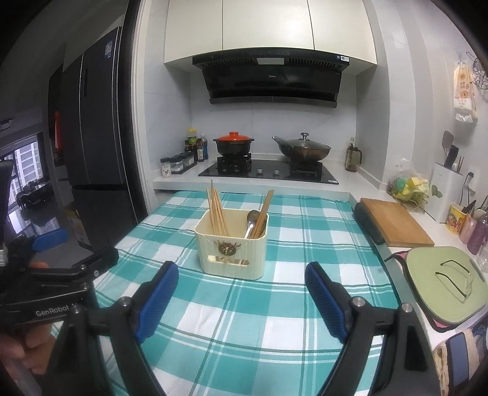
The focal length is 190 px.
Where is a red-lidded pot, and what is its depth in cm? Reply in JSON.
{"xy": [234, 143], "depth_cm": 101.6}
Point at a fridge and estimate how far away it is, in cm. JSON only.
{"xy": [90, 131], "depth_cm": 83.4}
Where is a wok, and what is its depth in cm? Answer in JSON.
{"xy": [302, 150], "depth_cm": 89.9}
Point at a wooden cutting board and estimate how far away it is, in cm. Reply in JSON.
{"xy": [397, 226], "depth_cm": 45.1}
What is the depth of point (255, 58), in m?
0.78
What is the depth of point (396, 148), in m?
0.67
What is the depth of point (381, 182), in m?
0.78
